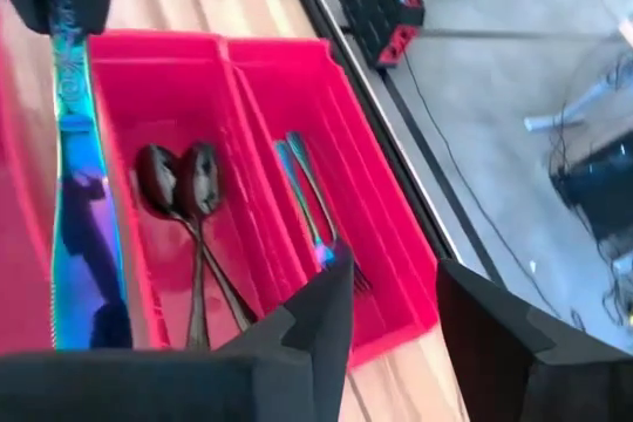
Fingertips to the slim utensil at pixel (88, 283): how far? 11.0 cm
